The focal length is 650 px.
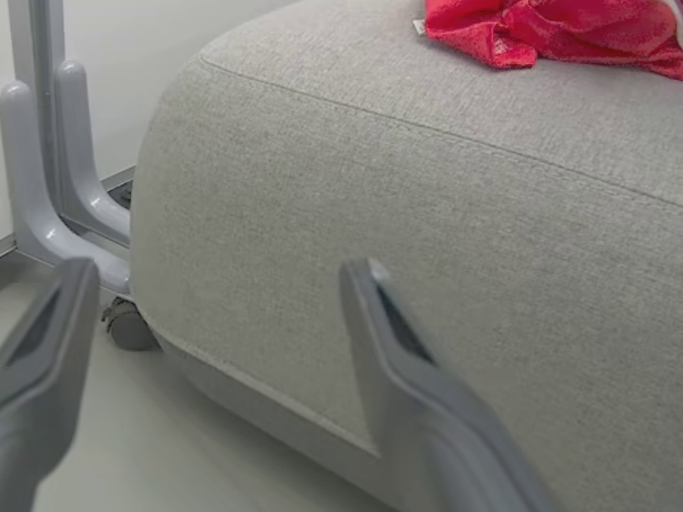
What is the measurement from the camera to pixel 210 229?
16.90 inches

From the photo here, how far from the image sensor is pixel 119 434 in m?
0.559

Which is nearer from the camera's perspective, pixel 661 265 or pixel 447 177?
pixel 661 265

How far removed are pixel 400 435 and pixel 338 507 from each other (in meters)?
0.500

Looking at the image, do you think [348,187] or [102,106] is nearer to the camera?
[348,187]

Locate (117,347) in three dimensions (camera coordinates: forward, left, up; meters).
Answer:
(0.645, 0.233, -0.096)

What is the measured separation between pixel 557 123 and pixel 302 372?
223 millimetres

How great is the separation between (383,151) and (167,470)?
0.342 meters

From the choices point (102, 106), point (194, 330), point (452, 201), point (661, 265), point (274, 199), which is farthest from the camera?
point (102, 106)

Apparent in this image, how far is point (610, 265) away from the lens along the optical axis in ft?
1.077

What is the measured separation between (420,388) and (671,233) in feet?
0.937

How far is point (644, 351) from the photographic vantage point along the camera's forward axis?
331mm

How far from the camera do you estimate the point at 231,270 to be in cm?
43.5

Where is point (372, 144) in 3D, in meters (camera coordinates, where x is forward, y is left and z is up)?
(0.370, -0.017, 0.064)

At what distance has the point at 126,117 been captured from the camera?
2.478ft

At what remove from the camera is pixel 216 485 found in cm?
53.6

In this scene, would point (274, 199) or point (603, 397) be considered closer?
point (603, 397)

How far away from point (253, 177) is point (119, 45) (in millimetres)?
407

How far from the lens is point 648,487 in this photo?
356 millimetres

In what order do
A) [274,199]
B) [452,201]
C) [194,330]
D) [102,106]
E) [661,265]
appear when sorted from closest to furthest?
[661,265]
[452,201]
[274,199]
[194,330]
[102,106]

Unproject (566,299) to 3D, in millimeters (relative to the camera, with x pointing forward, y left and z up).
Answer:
(339, -110, -21)

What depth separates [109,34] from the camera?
0.674 meters

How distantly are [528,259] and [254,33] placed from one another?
0.809 ft
